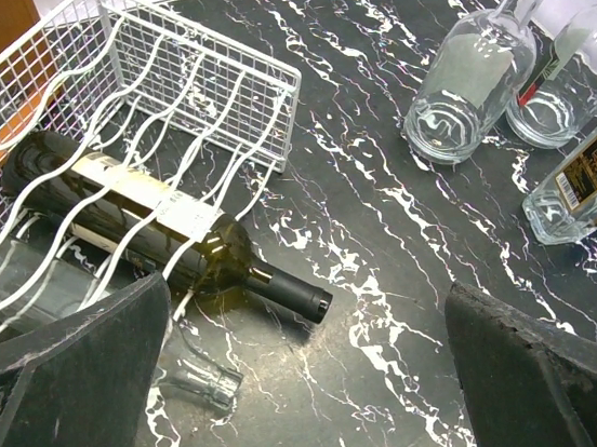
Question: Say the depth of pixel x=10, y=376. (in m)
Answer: 0.074 m

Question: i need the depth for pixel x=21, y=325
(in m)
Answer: 0.363 m

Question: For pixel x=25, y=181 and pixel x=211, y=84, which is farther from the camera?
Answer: pixel x=211, y=84

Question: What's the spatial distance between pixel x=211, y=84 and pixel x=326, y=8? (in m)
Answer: 0.221 m

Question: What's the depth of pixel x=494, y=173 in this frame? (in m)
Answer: 0.557 m

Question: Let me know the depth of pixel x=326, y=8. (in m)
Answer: 0.662 m

